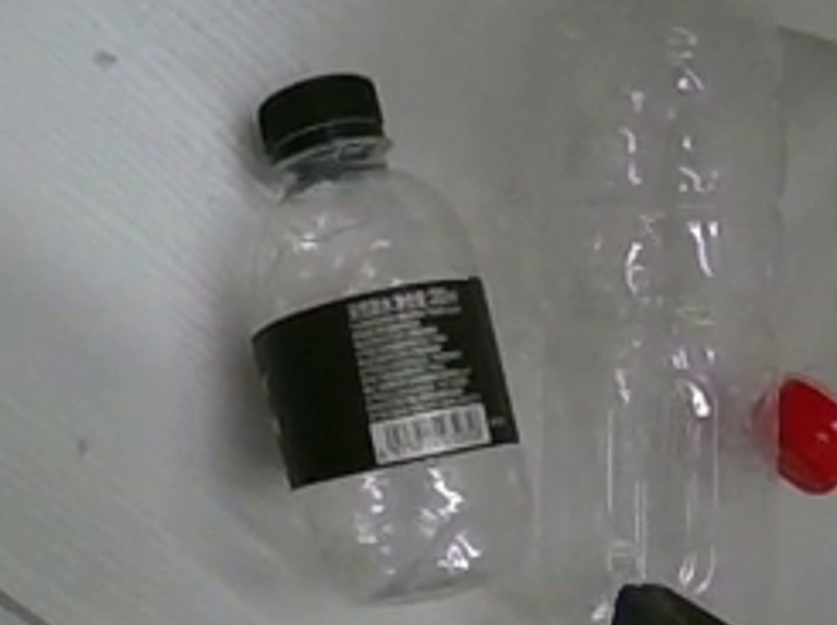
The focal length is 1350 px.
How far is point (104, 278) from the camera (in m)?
0.366
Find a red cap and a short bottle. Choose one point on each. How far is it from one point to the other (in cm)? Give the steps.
Red cap: pixel (825, 445), depth: about 36.9 cm
Short bottle: pixel (377, 346), depth: about 32.1 cm
Gap in the image plane: about 12.9 cm
Depth gap = 36.9 - 32.1 = 4.8 cm
Straight-line distance = sqrt(gap in the image plane^2 + depth gap^2) = sqrt(12.9^2 + 4.8^2) = 13.8 cm
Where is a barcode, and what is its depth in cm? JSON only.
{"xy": [459, 428], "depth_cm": 32.4}
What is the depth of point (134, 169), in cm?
36.2
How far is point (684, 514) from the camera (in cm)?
36.7
